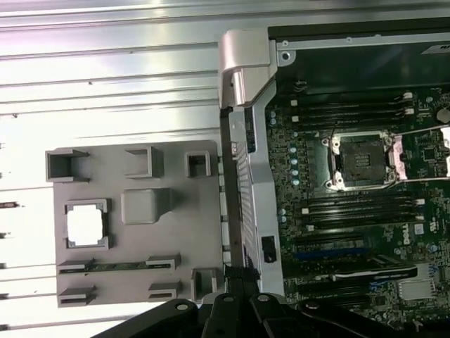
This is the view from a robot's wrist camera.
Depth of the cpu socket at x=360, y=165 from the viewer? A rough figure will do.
360 mm
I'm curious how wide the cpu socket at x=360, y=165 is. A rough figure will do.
79 mm
